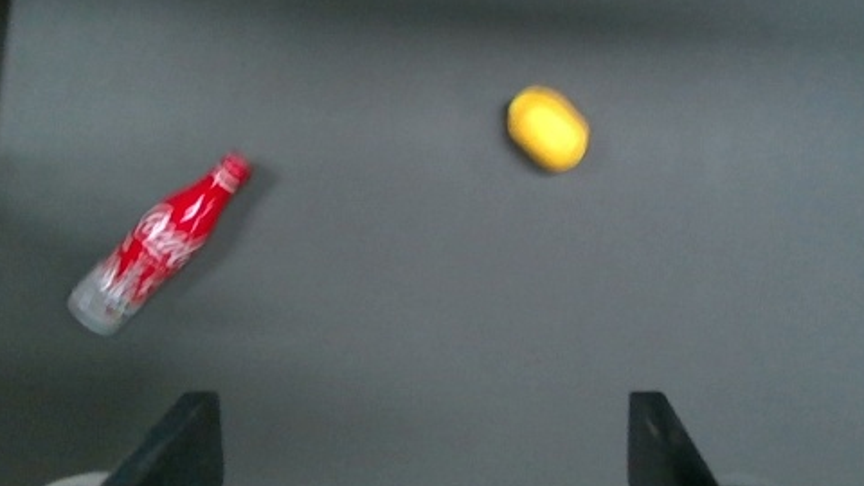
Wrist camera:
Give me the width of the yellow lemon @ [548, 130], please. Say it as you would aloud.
six centimetres

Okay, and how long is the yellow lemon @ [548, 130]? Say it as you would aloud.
nine centimetres

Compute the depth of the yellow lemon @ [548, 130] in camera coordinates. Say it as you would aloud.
sixty-two centimetres

